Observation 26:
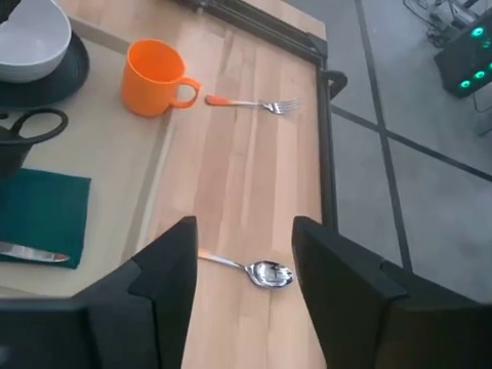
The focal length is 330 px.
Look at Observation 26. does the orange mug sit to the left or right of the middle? left
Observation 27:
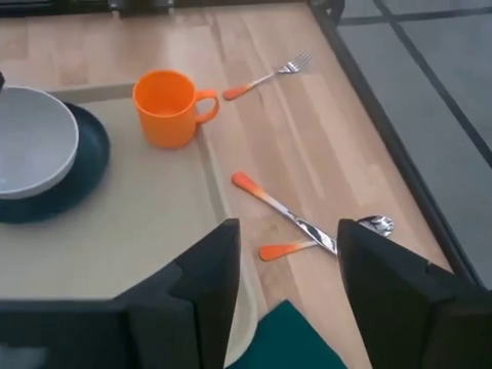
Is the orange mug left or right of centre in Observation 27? left
